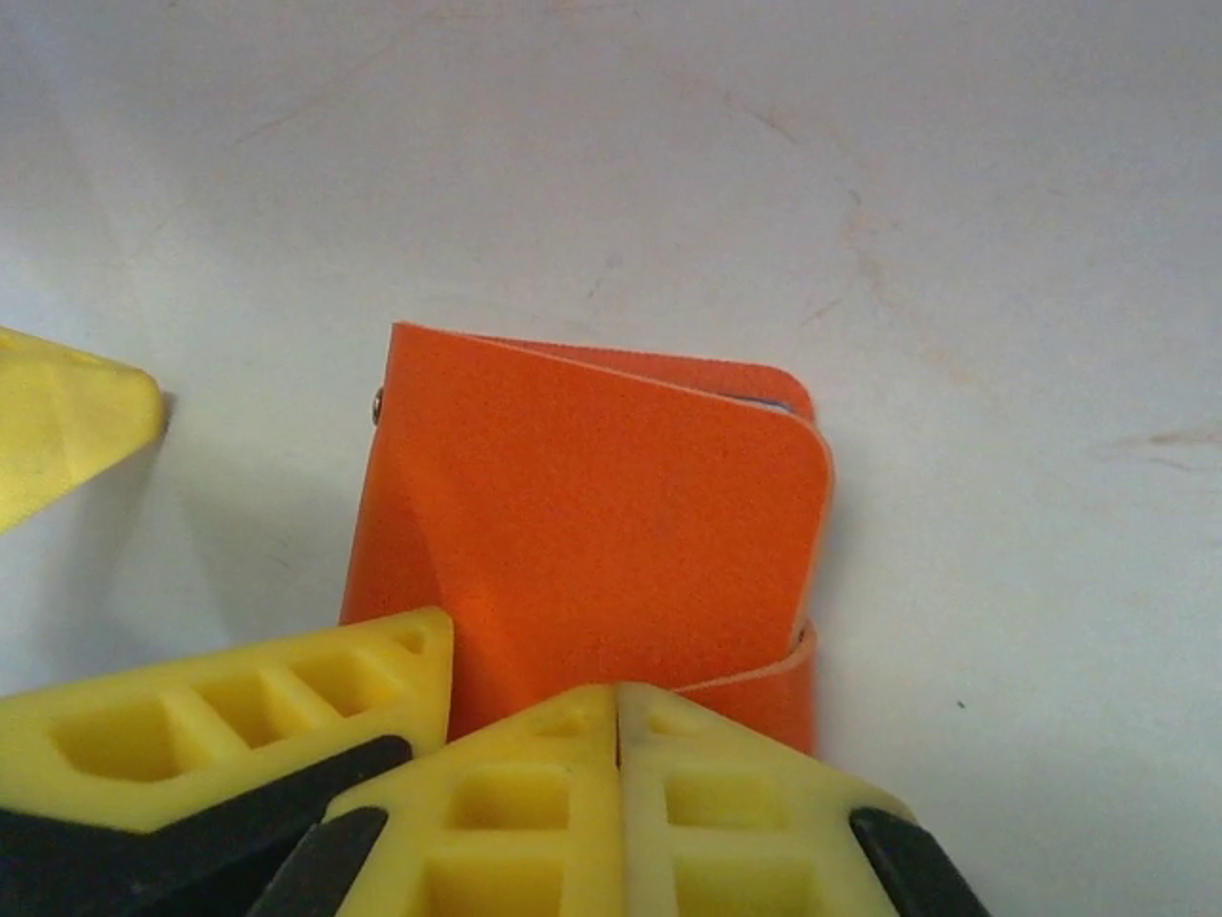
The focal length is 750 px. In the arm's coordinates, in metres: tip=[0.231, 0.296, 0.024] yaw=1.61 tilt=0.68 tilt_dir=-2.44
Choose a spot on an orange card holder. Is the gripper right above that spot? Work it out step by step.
Orange card holder: pixel (608, 514)
Going straight down, the gripper lands at: (667, 697)
Gap right in the picture ≈ -0.005 m
Gap up in the picture ≈ 0.026 m
Picture right, in the arm's axes = (cos(yaw), sin(yaw)) = (cos(1.61), sin(1.61)) = (-0.039, 0.999)
Picture up, in the arm's axes = (-sin(yaw), cos(yaw)) = (-0.999, -0.039)
Move = gap right × picture right + gap up × picture up = -0.005 × (-0.039, 0.999) + 0.026 × (-0.999, -0.039) = (-0.026, -0.006) m
Target = tip + move = (0.231, 0.296) + (-0.026, -0.006) = (0.205, 0.290) m
Distance to move = √((-0.026)² + (-0.006)²) = 0.027 m
Lined up (within 0.02 m)? 0.027 ≥ 0.02, so no
